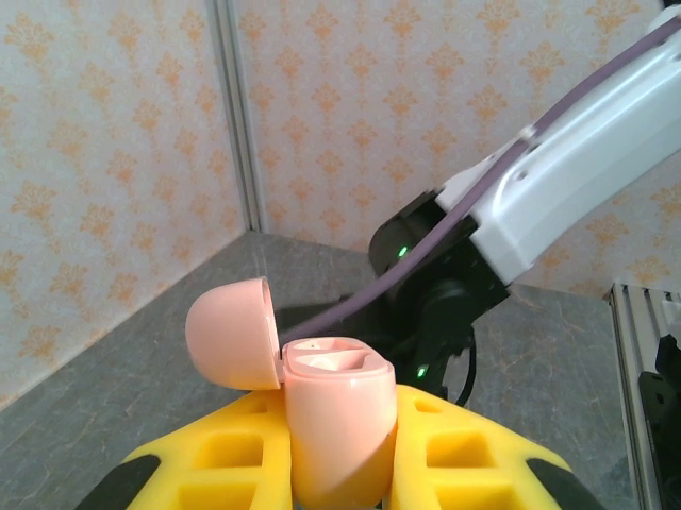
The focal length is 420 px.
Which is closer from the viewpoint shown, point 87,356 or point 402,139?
point 87,356

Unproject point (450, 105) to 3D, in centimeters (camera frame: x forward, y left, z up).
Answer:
(68.3, -18.9, 24.6)

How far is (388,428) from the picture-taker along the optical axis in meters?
0.070

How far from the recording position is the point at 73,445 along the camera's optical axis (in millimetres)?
479

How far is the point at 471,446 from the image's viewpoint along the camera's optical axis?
69mm

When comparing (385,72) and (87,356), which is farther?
(385,72)

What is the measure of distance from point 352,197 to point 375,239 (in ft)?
1.858

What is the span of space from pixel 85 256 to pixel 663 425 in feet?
2.546

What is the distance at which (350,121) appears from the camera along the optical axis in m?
0.768

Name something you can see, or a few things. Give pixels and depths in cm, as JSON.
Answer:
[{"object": "open pink case", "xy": [337, 398], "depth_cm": 6.7}]

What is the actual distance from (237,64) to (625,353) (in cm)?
79.9

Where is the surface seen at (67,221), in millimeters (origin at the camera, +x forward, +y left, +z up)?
(596, 385, 50)

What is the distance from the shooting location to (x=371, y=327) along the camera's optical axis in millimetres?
269

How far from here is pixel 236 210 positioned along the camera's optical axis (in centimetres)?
93.4

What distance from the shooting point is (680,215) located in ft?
2.012

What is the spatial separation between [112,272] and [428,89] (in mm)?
597

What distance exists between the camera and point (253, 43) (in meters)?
0.773
